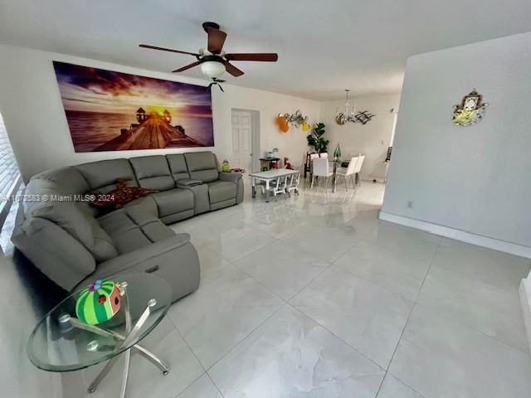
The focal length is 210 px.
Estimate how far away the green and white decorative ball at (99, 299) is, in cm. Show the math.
Opposite edges: (75, 302), (121, 302)
Physical span ≈ 21.6 cm
Span in the image = 121 − 75 = 46 px
Depth = focal length × physical span ÷ span in the image = 210 × 21.6 ÷ 46 = 98.6 cm
